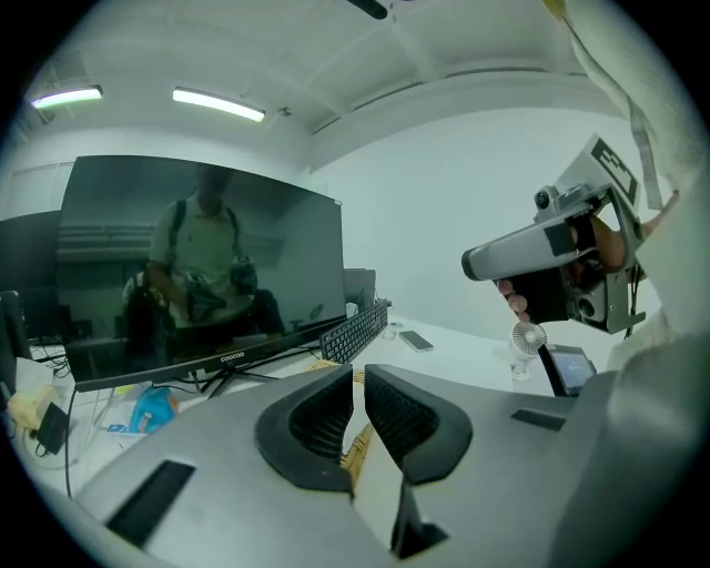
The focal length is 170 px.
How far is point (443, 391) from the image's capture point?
61 millimetres

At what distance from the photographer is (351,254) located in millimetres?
1921

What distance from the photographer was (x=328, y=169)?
2.182m

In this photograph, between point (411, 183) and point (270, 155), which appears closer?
point (411, 183)

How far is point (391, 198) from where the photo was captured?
158.2cm

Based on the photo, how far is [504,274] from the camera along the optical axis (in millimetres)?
93

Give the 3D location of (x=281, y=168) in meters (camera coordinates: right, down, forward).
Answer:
(-1.259, -1.901, 2.299)

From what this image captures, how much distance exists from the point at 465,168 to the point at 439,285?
105.6 cm

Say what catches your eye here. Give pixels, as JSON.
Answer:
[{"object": "box", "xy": [356, 448]}]

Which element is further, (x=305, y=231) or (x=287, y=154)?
(x=287, y=154)

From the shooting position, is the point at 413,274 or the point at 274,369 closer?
the point at 274,369

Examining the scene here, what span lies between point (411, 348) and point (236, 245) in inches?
22.24

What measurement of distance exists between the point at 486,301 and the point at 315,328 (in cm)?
130.3

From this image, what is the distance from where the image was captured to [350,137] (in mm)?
1949

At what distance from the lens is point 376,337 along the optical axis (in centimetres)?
61.2

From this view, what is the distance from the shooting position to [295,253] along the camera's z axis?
1.166ft

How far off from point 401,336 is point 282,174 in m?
2.995

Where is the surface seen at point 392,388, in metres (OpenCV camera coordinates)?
(0.017, 0.053, 0.075)
